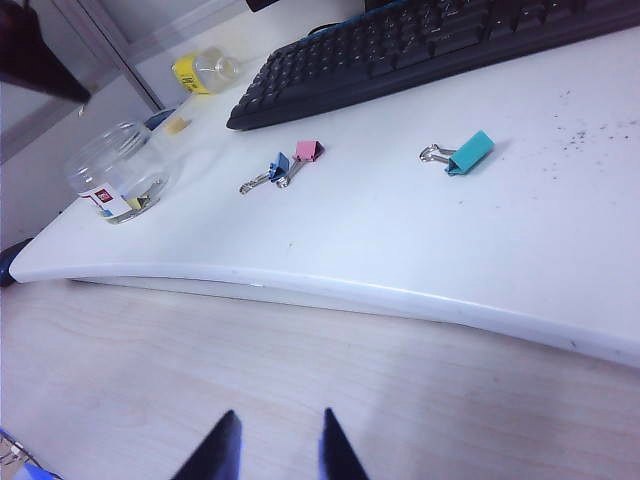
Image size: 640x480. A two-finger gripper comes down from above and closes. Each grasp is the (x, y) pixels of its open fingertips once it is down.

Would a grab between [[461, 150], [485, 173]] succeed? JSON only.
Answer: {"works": true}

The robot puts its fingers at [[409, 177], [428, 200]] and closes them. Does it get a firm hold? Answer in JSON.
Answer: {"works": false, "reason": "misses"}

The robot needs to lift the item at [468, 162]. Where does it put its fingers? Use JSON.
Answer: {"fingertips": [[435, 182], [510, 140]]}

